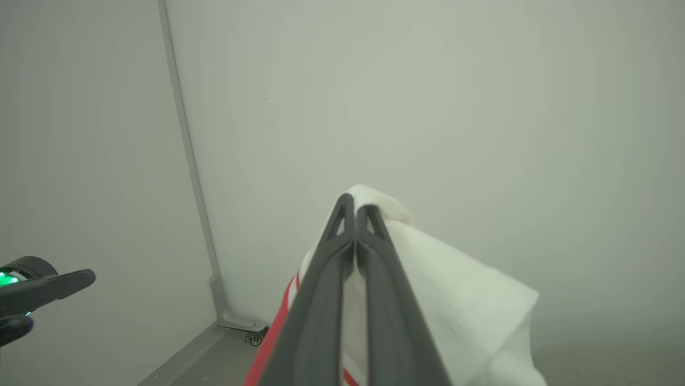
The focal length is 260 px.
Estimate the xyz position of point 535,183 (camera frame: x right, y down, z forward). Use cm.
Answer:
(44.5, -1.7, 59.7)

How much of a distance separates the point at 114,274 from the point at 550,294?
1182mm

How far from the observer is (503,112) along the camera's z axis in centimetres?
58.8

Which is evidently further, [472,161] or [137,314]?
[137,314]

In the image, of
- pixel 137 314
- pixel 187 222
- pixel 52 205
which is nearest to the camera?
pixel 52 205

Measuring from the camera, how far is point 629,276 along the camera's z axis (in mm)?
568

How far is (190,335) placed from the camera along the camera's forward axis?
95.9 cm

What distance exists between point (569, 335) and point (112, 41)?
1498mm

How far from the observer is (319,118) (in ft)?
2.446

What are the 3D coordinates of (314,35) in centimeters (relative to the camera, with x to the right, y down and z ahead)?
(-7.2, -41.3, 69.4)

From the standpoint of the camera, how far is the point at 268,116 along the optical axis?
0.802 meters

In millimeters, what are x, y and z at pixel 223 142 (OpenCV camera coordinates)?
(-397, -165, 888)

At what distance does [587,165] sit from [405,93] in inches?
16.95

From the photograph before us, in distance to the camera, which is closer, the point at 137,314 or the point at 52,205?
the point at 52,205

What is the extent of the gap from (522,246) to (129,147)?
45.07 inches

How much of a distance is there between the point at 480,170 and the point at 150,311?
1066 millimetres

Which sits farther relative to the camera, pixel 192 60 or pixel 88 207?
pixel 192 60

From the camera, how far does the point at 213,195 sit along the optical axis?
3.139 ft

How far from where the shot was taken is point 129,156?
2.639 feet

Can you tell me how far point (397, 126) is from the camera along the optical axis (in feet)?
2.219

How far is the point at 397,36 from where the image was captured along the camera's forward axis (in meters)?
0.626

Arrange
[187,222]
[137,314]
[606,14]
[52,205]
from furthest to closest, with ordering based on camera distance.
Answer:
[187,222], [137,314], [52,205], [606,14]

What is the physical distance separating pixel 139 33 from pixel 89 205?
1.859 feet
